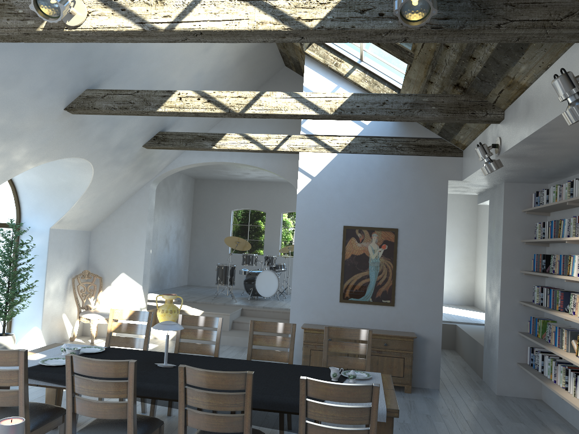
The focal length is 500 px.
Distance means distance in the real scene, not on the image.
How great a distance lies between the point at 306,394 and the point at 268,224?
35.1ft

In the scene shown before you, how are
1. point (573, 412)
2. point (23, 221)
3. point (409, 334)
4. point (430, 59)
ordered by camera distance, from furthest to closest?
point (23, 221) > point (409, 334) > point (573, 412) > point (430, 59)

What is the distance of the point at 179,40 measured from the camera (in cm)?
336

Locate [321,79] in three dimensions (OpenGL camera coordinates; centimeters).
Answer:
(45, 194, -707)

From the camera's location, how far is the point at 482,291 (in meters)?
11.9

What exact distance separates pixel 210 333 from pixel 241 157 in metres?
4.05

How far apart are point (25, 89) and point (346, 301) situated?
454 cm

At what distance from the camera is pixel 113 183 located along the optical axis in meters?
7.79

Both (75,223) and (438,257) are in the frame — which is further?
(75,223)

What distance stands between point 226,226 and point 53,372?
33.2ft

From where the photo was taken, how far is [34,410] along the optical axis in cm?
353

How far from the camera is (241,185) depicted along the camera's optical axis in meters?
13.8

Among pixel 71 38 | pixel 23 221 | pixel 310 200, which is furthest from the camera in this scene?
pixel 23 221

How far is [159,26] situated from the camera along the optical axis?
127 inches

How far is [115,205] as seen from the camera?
8.58m

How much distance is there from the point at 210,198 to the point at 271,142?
7.04 meters

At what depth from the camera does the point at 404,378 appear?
633cm

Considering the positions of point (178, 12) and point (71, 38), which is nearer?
point (178, 12)

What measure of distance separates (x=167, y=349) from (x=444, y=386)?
14.0 ft

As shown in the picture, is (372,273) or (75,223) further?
(75,223)

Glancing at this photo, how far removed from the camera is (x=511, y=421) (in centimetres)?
548

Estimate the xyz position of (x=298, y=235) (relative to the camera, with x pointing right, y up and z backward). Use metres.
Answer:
(0.12, -0.26, -6.97)

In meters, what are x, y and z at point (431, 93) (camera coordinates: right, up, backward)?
(1.57, 1.37, -5.55)
